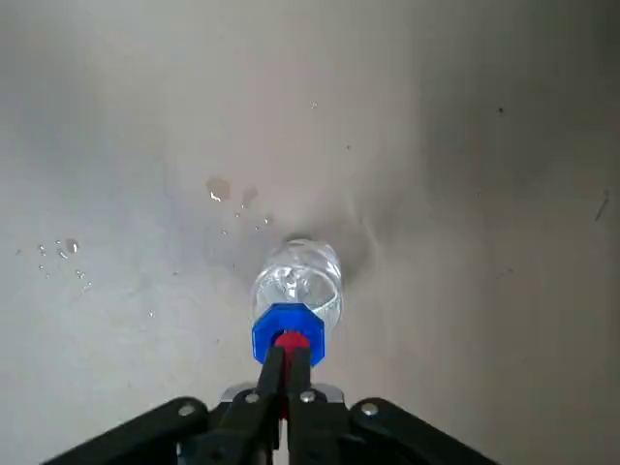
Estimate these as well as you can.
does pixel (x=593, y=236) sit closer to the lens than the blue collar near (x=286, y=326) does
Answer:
No.
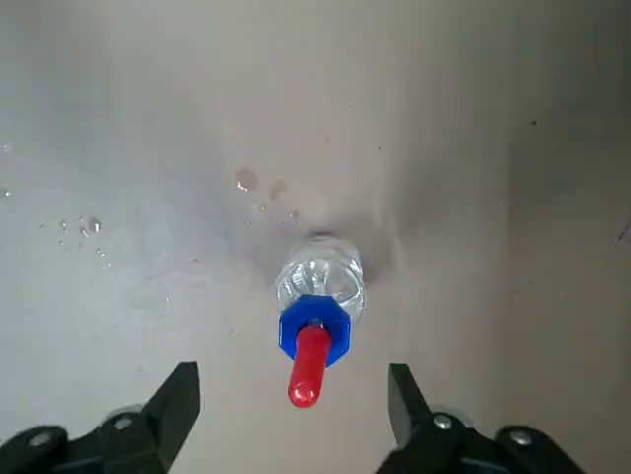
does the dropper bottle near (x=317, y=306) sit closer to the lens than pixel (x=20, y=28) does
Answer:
Yes.
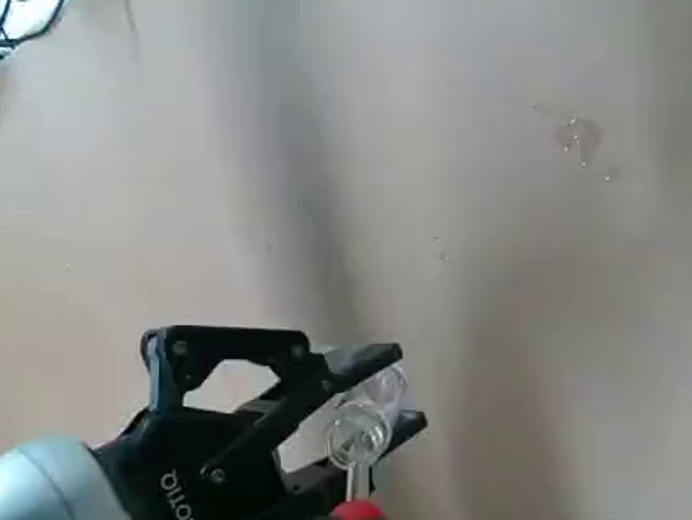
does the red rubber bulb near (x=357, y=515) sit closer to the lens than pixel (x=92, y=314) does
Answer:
Yes.
